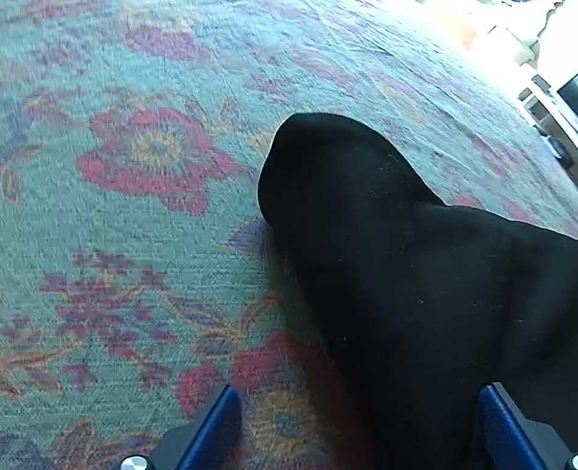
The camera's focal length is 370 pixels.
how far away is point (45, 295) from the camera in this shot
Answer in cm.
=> 10.8
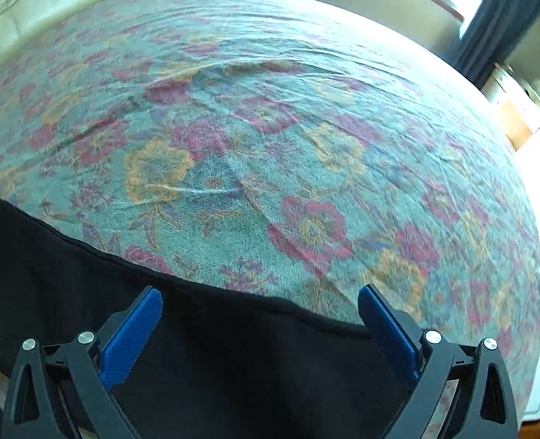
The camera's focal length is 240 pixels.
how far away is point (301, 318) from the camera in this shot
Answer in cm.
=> 15.7
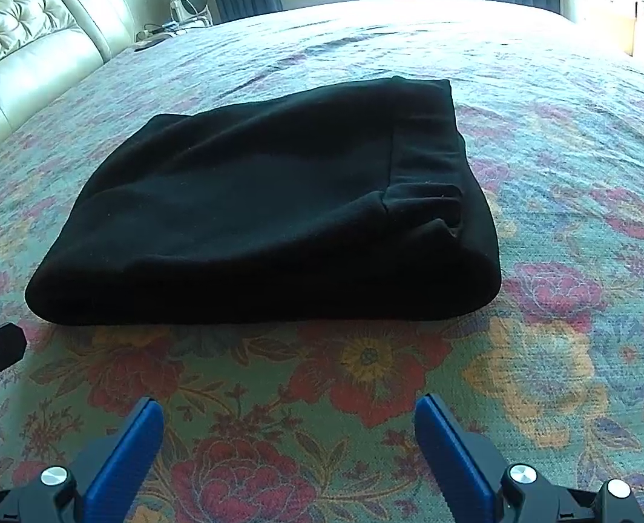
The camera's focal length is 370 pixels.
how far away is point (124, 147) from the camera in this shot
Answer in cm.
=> 29.5
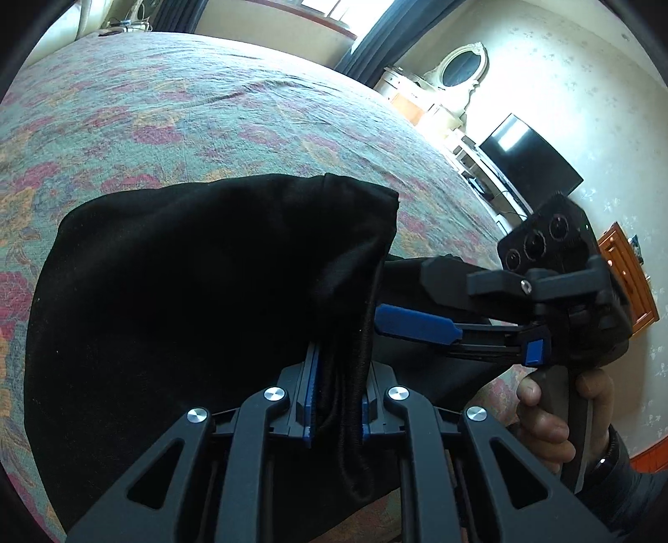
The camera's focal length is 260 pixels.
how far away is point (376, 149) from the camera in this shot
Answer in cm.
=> 52.5
